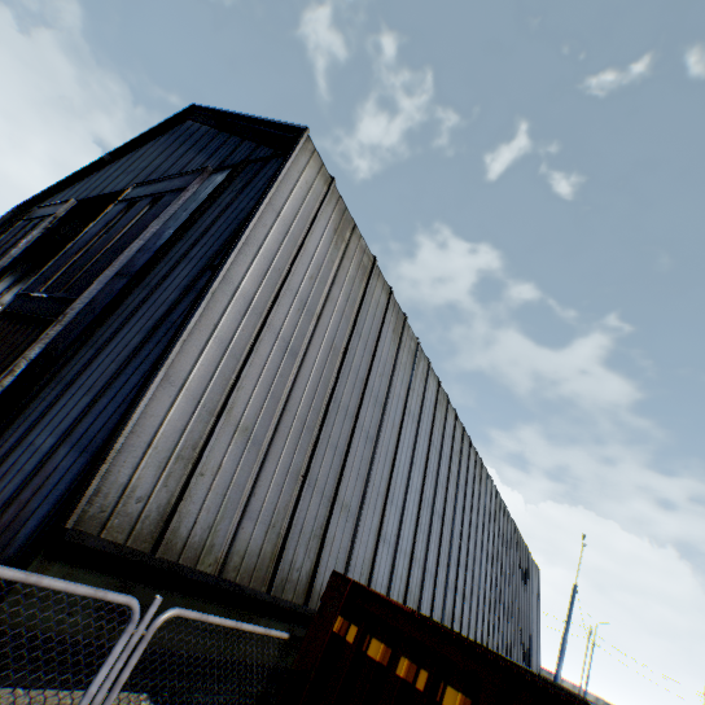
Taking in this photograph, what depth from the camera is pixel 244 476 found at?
7.92 meters

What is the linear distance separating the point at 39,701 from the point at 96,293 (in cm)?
865

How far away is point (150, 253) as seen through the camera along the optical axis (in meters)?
10.9

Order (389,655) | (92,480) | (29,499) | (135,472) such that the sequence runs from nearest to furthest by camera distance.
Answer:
(389,655), (92,480), (135,472), (29,499)

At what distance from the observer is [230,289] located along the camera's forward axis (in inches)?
311

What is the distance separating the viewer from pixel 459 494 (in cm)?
1990

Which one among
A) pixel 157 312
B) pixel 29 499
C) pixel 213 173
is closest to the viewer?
pixel 29 499

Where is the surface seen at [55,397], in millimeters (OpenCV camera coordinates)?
(-5796, 872, 8289)

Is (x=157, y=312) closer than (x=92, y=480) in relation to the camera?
No

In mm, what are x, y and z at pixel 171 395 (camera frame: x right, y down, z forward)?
(-2867, 689, 6689)

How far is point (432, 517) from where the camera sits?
16.3m

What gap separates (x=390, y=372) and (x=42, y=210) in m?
19.6

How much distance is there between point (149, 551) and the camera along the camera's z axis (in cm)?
621

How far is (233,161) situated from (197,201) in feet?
6.45

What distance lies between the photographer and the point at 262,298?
28.4 feet

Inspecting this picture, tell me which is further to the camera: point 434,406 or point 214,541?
point 434,406

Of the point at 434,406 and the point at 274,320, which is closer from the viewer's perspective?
the point at 274,320

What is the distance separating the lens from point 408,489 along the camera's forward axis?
14.3 meters

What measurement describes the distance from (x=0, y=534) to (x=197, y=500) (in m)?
2.73

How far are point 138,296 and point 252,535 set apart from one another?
5831 mm

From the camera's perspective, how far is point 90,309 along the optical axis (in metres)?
10.3

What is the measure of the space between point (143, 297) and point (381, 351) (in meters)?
7.03

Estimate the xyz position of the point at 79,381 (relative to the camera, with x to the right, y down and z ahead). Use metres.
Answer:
(-5.30, 0.57, 8.24)
